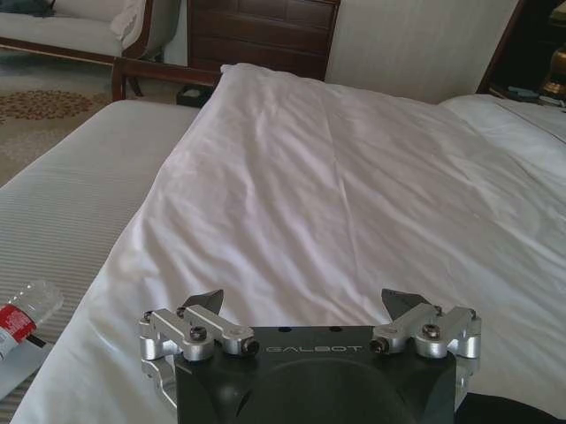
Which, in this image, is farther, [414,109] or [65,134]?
[65,134]

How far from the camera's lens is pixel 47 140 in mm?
1983

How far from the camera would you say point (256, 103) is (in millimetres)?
1159

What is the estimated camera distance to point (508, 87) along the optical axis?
222.6 cm

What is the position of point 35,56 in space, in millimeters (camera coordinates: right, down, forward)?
(-2232, -1443, 3102)

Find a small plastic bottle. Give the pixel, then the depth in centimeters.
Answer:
[25,314], 53.8 centimeters

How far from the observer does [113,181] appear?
3.181ft

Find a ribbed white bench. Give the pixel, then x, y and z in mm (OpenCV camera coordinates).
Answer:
[62,221], at (-518, 11, 807)

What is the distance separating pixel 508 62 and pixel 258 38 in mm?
2251

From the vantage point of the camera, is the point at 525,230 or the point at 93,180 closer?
the point at 525,230

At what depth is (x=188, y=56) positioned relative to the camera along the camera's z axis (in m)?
2.873

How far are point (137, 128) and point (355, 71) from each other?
2.627 m

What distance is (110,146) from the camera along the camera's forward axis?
44.43 inches

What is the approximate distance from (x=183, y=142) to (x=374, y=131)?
58.5 centimetres

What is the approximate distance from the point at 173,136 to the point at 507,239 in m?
1.072

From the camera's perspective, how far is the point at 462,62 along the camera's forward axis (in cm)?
325.7

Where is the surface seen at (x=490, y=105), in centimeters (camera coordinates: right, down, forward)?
(85.3, -46.0, 143.1)

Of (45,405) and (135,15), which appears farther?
(135,15)

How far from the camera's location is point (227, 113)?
105.8cm
